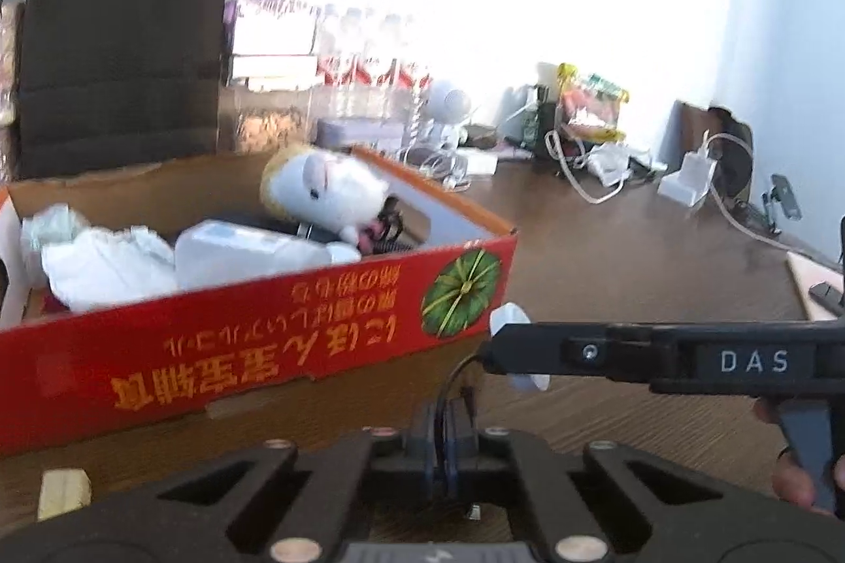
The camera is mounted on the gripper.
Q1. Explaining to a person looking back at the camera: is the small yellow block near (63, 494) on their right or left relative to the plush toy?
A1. right

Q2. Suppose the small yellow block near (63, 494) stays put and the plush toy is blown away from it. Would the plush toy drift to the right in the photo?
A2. yes

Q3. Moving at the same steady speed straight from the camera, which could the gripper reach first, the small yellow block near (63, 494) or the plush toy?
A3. the small yellow block

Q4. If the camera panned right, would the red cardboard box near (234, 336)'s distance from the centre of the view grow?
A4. yes

